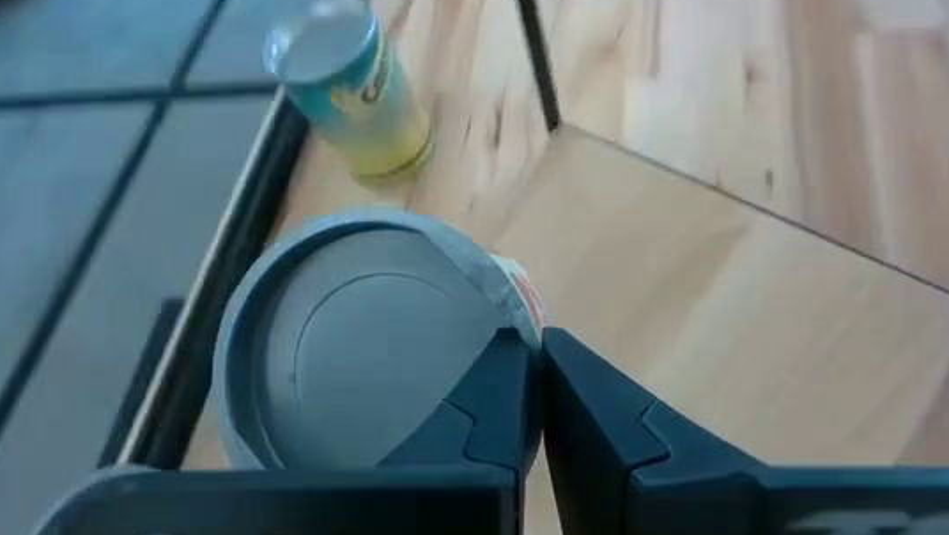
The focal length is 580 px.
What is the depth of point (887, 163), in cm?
29.9
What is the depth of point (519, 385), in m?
0.08
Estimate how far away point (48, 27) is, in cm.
246.9
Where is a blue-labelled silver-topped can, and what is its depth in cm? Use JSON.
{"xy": [328, 54], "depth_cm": 30.8}
